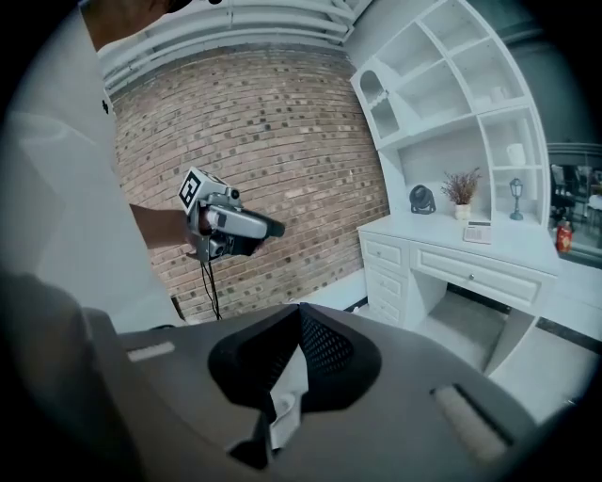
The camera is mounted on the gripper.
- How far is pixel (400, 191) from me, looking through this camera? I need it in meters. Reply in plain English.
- In camera coordinates, pixel (400, 191) has a depth of 0.996 meters.
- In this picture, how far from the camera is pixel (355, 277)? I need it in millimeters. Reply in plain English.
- In this image, the depth of pixel (355, 277) is roughly 1124 millimeters.
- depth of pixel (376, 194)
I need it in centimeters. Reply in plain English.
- The depth of pixel (376, 194) is 110.7 centimeters.
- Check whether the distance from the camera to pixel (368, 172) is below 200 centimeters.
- yep
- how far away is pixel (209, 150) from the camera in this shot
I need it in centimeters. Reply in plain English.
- Looking through the camera, pixel (209, 150) is about 70.3 centimeters away.
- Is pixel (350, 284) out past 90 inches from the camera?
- nope
